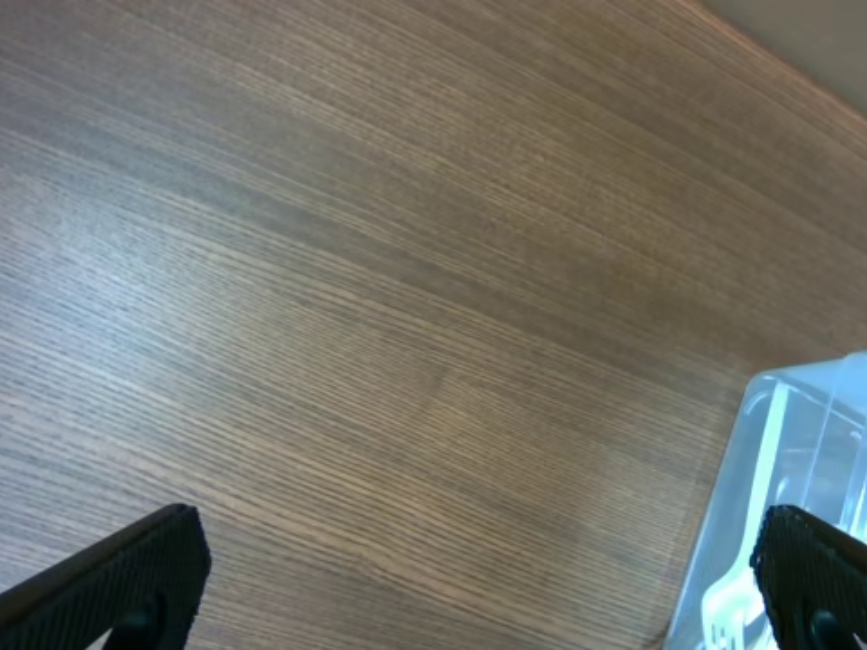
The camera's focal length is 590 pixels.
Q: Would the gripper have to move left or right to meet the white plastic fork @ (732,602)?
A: Pretty sure it's right.
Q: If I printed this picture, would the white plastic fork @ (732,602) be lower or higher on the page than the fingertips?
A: In the picture, the white plastic fork @ (732,602) appears lower than the fingertips.
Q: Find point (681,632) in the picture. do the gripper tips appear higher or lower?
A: The gripper tips are higher in the picture.
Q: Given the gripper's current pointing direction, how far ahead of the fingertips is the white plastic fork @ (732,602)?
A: 145 mm from the fingertips.
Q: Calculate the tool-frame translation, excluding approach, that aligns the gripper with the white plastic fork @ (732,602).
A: It's 132 mm right and 198 mm down.
